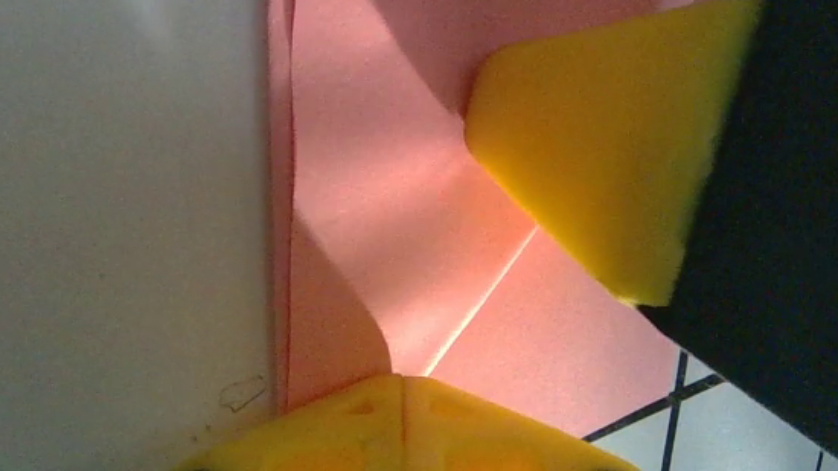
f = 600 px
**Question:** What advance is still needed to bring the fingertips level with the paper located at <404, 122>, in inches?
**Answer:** 0.5 in

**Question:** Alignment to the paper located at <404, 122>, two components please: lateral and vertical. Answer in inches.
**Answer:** Right by 0.0 in, up by 1.7 in

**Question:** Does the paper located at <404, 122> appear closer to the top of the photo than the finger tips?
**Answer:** Yes

